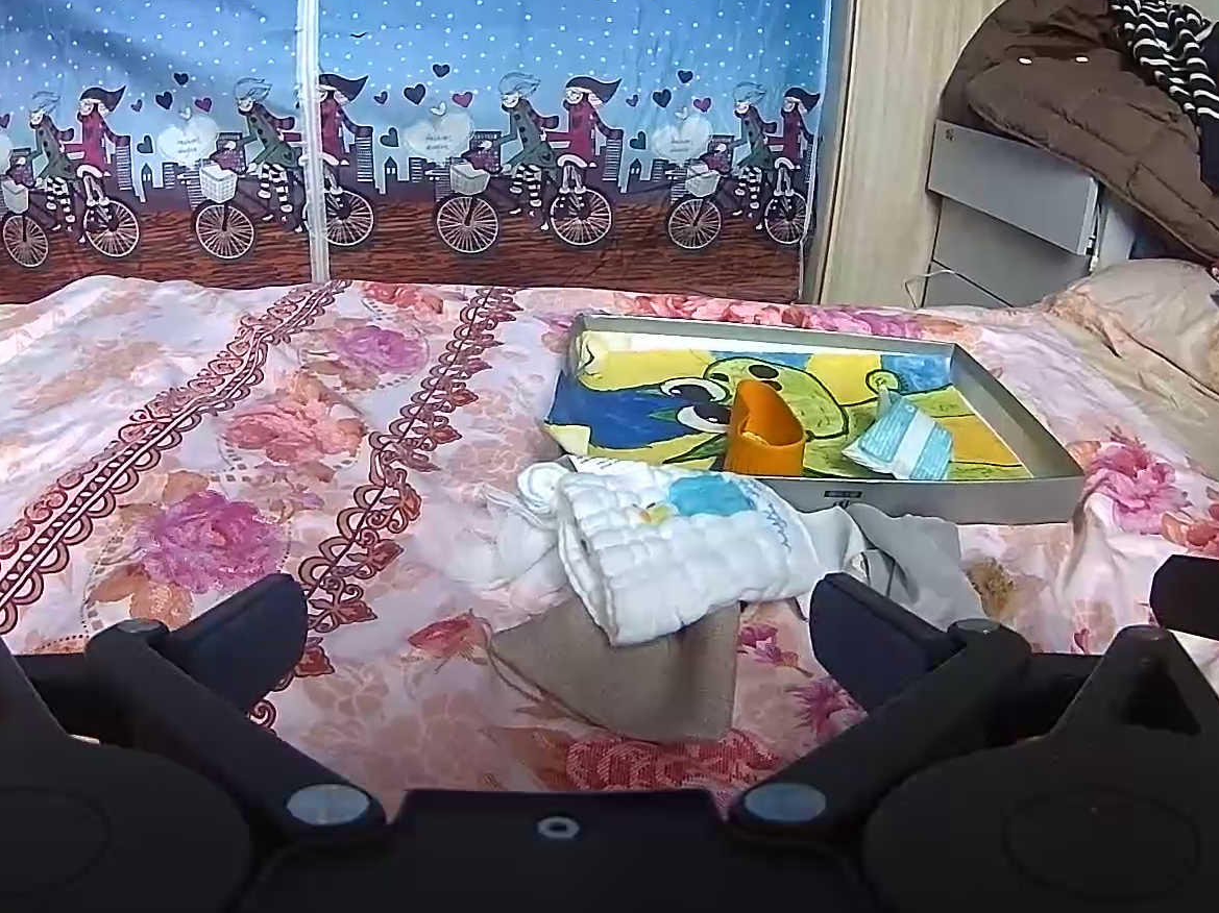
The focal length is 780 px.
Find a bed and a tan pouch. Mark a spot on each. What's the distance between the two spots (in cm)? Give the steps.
Bed: pixel (28, 423), depth ≈ 48.9 cm
Tan pouch: pixel (632, 673), depth ≈ 33.6 cm
Offset across the image ≈ 44.5 cm
Depth offset = 48.9 − 33.6 = 15.3 cm
Distance = √(offset across the image² + depth offset²) = √(44.5² + 15.3²) = 47.1 cm
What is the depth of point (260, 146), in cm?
108.3
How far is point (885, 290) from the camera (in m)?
1.38
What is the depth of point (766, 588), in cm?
35.3
